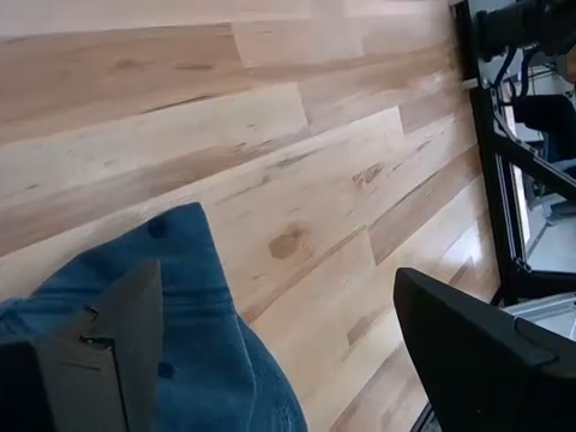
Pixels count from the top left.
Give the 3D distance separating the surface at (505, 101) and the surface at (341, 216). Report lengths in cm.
38.8 centimetres
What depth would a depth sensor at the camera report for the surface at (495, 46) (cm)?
51.3 centimetres
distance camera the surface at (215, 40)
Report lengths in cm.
24.8 centimetres
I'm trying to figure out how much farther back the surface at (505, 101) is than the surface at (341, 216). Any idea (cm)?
22.8 centimetres
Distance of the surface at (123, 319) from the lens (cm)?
6.7 centimetres
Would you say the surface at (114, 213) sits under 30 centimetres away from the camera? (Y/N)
Y
